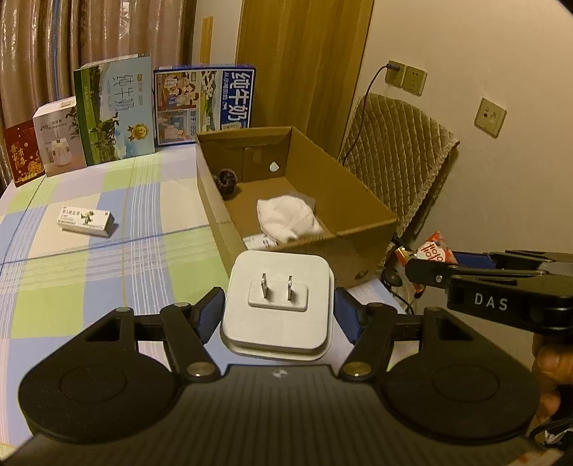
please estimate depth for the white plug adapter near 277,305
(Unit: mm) roughly 125 millimeters
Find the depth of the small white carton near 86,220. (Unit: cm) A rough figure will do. roughly 39 centimeters
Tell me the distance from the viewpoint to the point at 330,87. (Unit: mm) roughly 895 millimeters
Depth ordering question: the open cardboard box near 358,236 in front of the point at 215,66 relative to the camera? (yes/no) yes
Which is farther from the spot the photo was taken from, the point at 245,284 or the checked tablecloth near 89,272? the checked tablecloth near 89,272
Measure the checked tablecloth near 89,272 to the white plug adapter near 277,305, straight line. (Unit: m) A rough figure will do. roughly 0.38 meters
